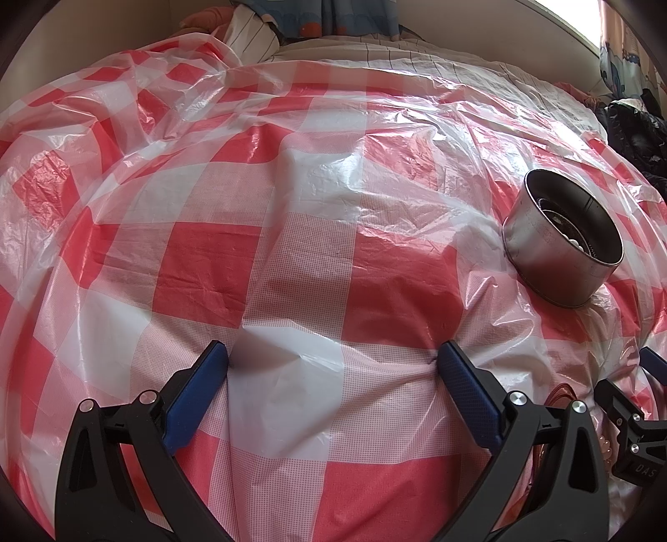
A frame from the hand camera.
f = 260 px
What distance separates the surface at (429,147) from the camera? Tell me briefly. Answer: Approximately 7.1 inches.
Compute the depth of the surface at (532,347) in camera coordinates. Answer in a sentence. Answer: The camera is 3.6 inches from the surface at (532,347).
Guess how far the surface at (167,247) is from the lens. Answer in a sentence. Answer: I'd say 4.9 inches.
Which is the closer of the two, the surface at (526,261) or the surface at (385,478)? Answer in a sentence. Answer: That's the surface at (385,478).
Depth reading at the surface at (214,381)? Tell me briefly. Answer: Roughly 3.5 inches.
Distance from the surface at (167,247) to the surface at (532,347)? Tell me briefly. Answer: Straight line: 7.8 inches.
How long would a straight line from the surface at (429,147) to the surface at (214,381) be? Answer in a sentence. Answer: It's about 8.3 inches.
